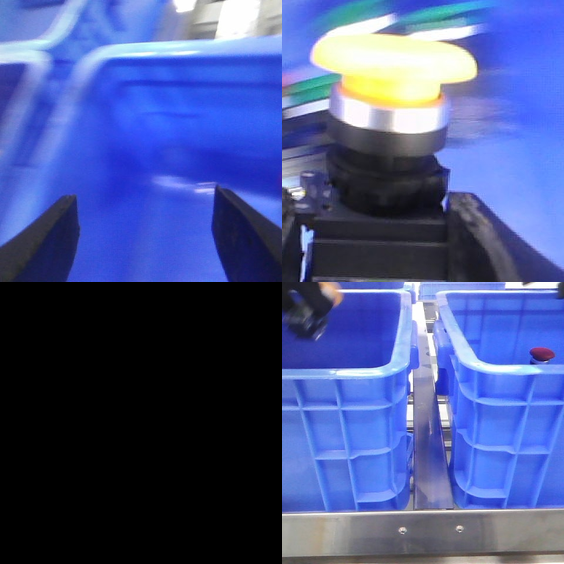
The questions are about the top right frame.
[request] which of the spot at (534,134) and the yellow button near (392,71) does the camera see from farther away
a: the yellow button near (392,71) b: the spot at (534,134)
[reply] b
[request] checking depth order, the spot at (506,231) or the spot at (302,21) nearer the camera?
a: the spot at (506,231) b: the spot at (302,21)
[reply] a
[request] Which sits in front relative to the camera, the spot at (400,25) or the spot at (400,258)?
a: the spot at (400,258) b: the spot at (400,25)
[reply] a
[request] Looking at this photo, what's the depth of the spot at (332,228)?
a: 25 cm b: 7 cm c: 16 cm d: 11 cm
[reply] d
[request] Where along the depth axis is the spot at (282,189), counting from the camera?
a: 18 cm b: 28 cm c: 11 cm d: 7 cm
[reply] c
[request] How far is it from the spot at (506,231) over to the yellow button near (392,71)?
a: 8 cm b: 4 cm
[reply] b
